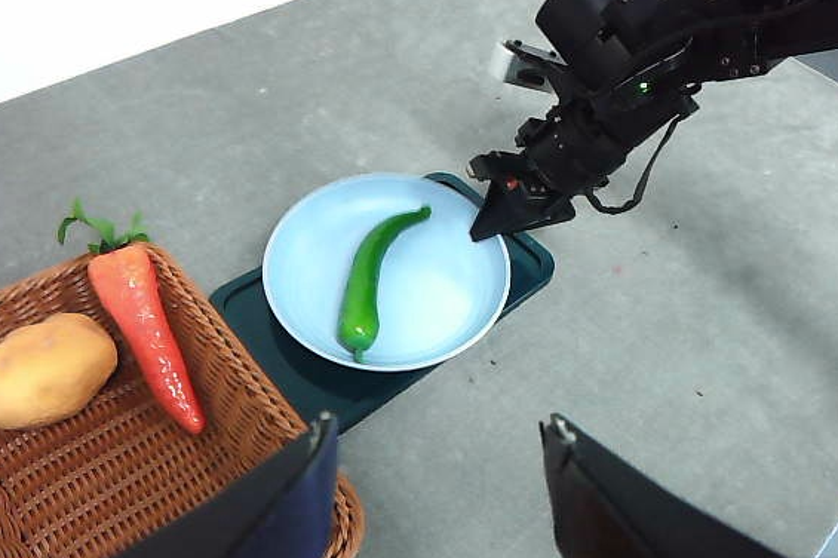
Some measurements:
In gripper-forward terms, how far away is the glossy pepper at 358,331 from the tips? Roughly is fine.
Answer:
0.35 m from the fingertips.
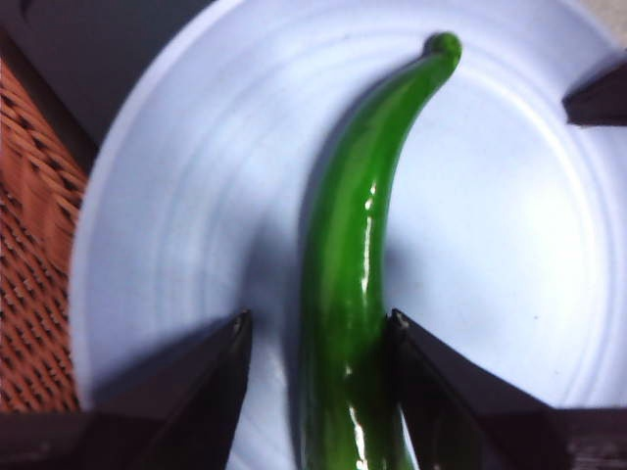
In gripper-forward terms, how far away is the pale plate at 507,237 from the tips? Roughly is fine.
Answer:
0.05 m from the fingertips.
